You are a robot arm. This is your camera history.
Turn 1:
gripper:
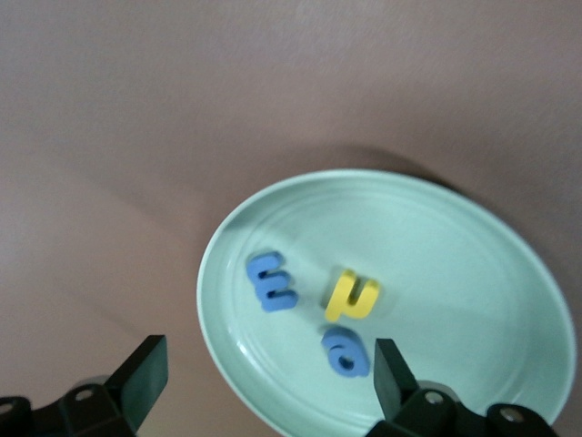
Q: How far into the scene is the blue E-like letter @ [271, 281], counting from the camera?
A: Roughly 0.217 m
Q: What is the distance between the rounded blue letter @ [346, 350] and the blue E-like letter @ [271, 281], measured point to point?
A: Roughly 0.063 m
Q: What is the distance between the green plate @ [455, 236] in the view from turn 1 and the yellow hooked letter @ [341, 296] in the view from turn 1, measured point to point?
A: Roughly 0.069 m
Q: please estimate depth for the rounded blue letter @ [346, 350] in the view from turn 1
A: Roughly 0.216 m
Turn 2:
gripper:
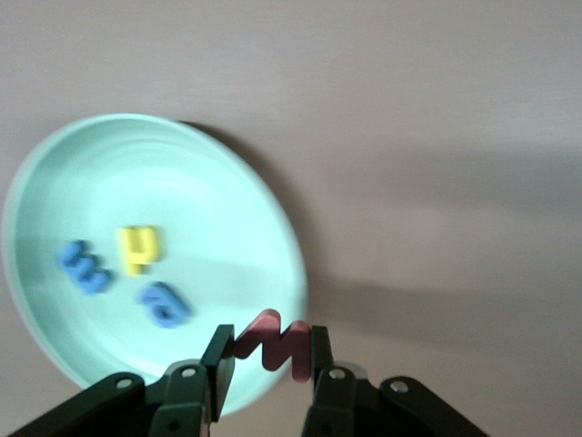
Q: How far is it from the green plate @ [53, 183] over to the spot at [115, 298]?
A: Roughly 0.087 m
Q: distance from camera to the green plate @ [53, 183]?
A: Roughly 0.228 m
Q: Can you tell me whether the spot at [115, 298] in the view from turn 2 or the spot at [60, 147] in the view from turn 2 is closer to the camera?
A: The spot at [60, 147] in the view from turn 2
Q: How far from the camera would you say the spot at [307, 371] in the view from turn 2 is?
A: Roughly 0.149 m
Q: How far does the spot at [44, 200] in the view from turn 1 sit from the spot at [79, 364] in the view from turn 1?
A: Roughly 0.177 m
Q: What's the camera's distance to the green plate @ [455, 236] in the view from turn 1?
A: Roughly 0.174 m
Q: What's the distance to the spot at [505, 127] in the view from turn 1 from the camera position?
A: Roughly 0.156 m
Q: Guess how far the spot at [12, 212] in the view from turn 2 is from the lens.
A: Roughly 0.224 m
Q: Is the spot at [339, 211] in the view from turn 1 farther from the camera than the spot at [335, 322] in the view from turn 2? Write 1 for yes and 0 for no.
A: 0
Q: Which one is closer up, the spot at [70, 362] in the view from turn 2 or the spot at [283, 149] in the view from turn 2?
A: The spot at [283, 149] in the view from turn 2
